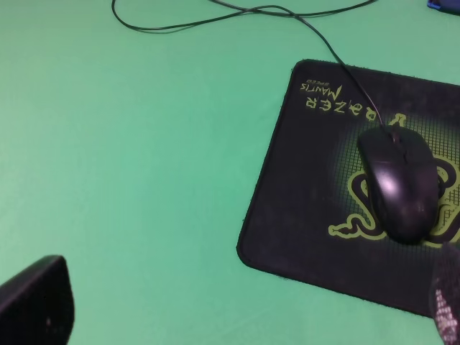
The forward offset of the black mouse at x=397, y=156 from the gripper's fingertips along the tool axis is 248 mm.
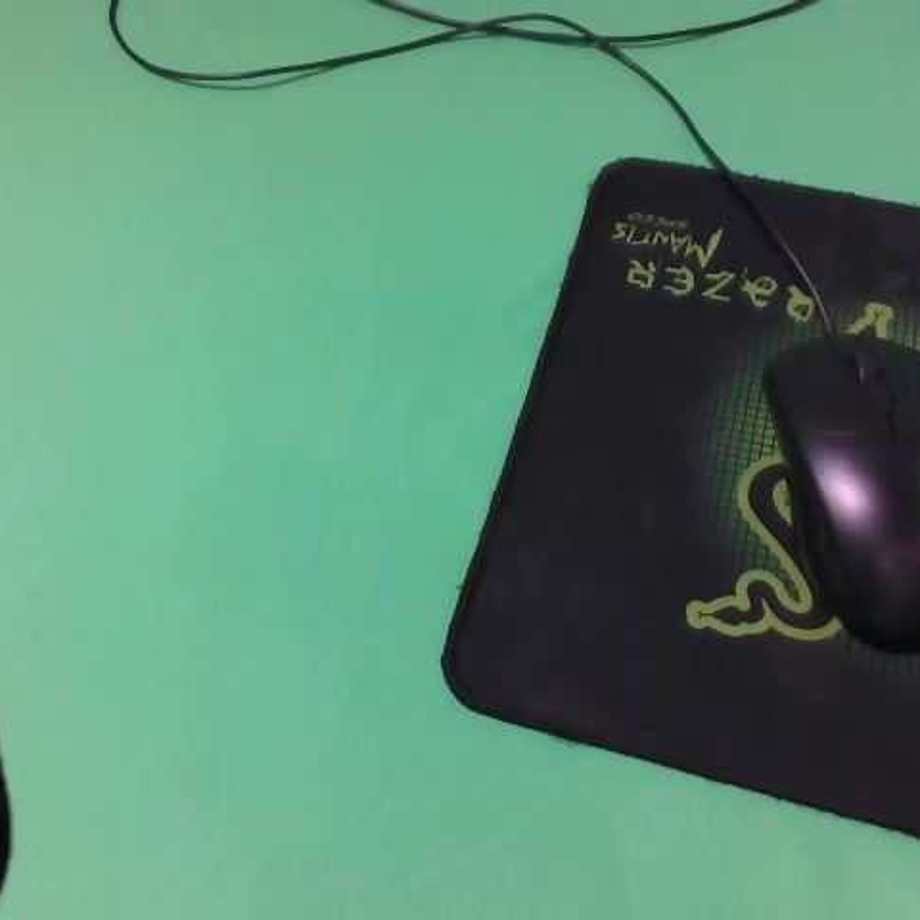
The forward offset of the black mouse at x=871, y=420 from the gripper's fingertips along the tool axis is 246 mm.
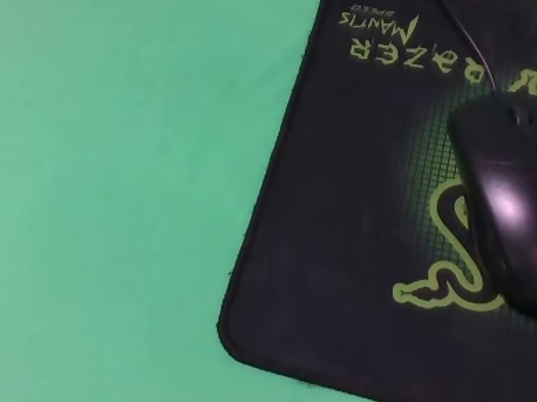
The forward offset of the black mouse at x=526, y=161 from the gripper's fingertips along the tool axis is 242 mm.
